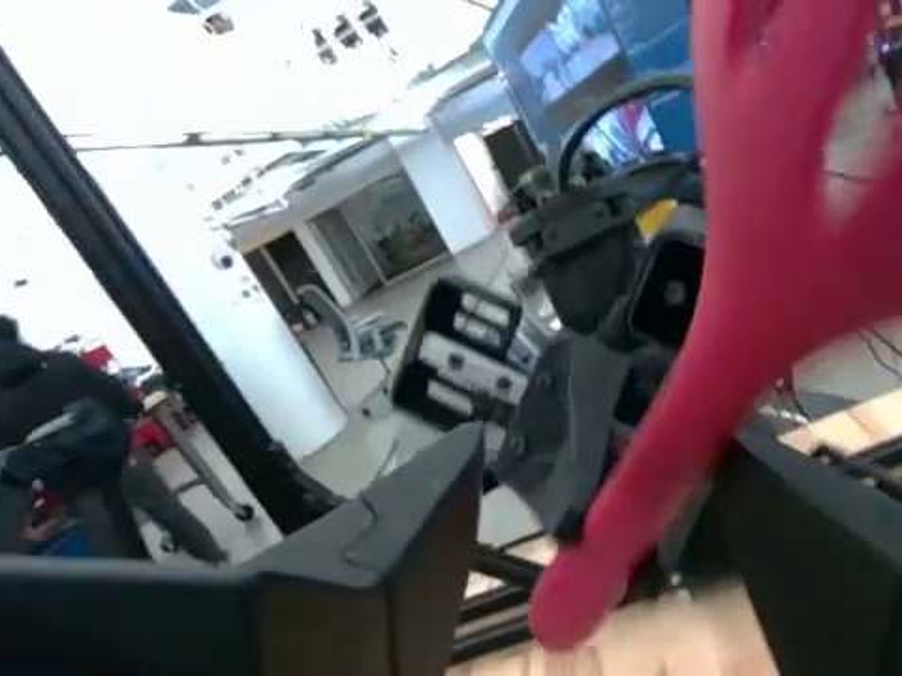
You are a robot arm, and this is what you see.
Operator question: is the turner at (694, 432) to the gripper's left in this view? No
